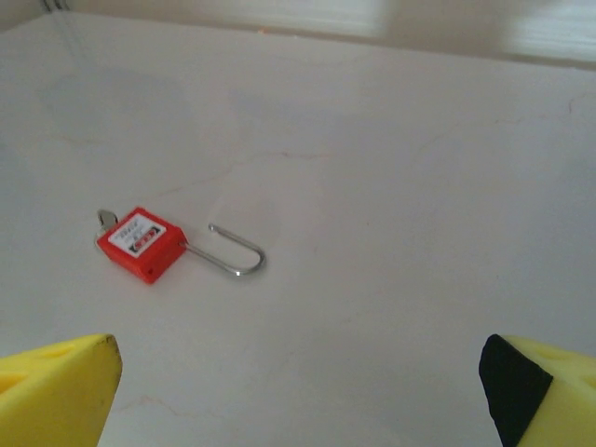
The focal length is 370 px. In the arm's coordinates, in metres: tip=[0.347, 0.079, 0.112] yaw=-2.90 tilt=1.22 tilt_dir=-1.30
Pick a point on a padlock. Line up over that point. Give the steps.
Padlock: at (140, 245)
Spot straight below the gripper: (320, 445)
Gap right in the picture ≈ -0.112 m
Gap up in the picture ≈ 0.110 m
Picture right, in the arm's axes = (cos(yaw), sin(yaw)) = (cos(-2.90), sin(-2.90)) = (-0.971, -0.239)
Picture up, in the arm's axes = (-sin(yaw), cos(yaw)) = (0.239, -0.971)
Move = gap right × picture right + gap up × picture up = -0.112 × (-0.971, -0.239) + 0.110 × (0.239, -0.971) = (0.135, -0.080) m
Goal = tip + move = (0.347, 0.079) + (0.135, -0.080) = (0.482, -0.001) m
Length of the move = √(0.135² + (-0.080)²) = 0.157 m
Lined up before the move (within 0.02 m)? 0.157 ≥ 0.02, so no
